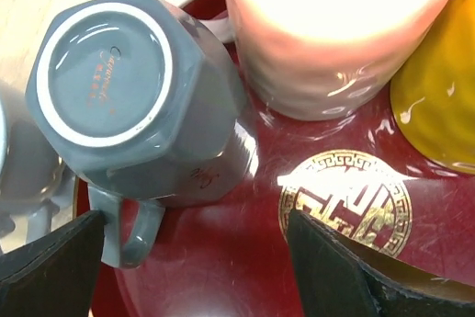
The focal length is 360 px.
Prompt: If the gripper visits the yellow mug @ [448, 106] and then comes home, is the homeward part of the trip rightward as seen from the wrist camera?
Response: No.

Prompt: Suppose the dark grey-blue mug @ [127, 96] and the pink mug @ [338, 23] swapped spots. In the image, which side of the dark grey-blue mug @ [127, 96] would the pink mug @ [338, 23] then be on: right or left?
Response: Left.

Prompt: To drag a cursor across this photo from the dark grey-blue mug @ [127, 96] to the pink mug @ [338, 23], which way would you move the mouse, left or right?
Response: Right.

